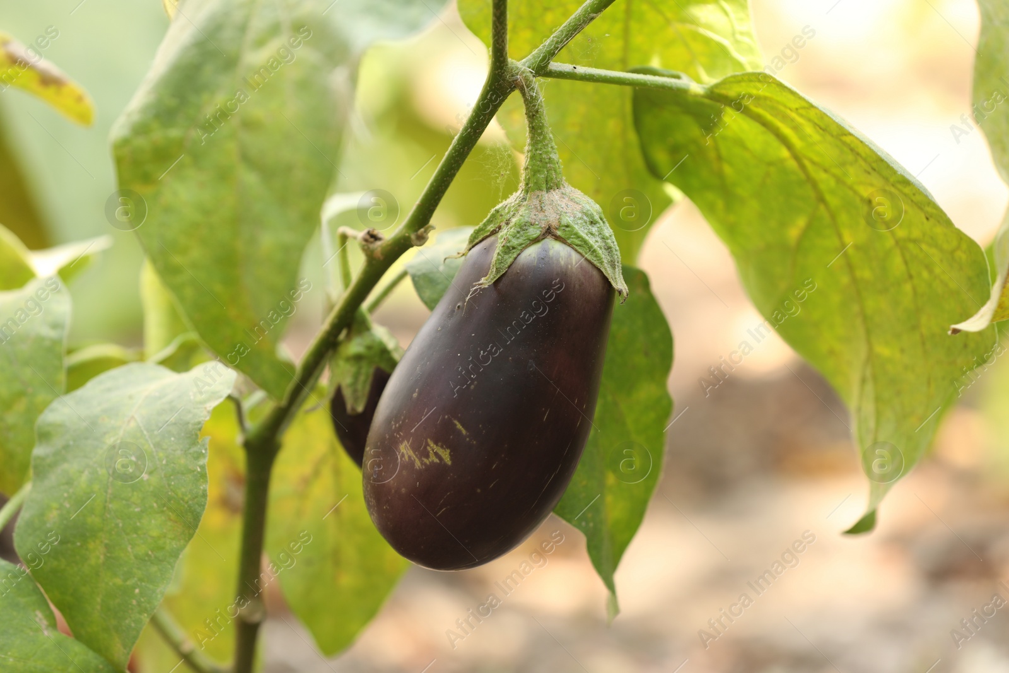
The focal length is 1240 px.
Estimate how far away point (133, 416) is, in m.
0.388
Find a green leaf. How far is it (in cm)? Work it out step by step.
Position in the image: (828, 251)
Edges: (699, 85), (946, 405)
Span in pixels = sqrt((946 - 699)**2 + (405 - 85)**2) = 404 px
Real span ~ 13.5 cm
Depth = focal length * real span / span in pixels = 1240 * 13.5 / 404 = 41.4 cm
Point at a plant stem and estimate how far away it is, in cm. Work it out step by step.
Position in the image: (620, 77)
Edges: (545, 70), (700, 86)
Span in pixels = sqrt((700 - 545)**2 + (86 - 70)**2) = 156 px
Real span ~ 4.6 cm
Depth = focal length * real span / span in pixels = 1240 * 4.6 / 156 = 36.6 cm
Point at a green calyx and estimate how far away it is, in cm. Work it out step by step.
Position in the image: (547, 205)
Edges: (517, 67), (622, 299)
Span in pixels = sqrt((622 - 517)**2 + (299 - 67)**2) = 255 px
Real span ~ 7.4 cm
Depth = focal length * real span / span in pixels = 1240 * 7.4 / 255 = 36.0 cm
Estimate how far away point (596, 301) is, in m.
0.359
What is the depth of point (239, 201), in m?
0.357
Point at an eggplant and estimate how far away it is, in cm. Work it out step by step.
Position in the image: (489, 405)
Edges: (414, 560), (568, 188)
Span in pixels = sqrt((568 - 414)**2 + (560 - 188)**2) = 403 px
Real span ~ 11.3 cm
Depth = focal length * real span / span in pixels = 1240 * 11.3 / 403 = 34.8 cm
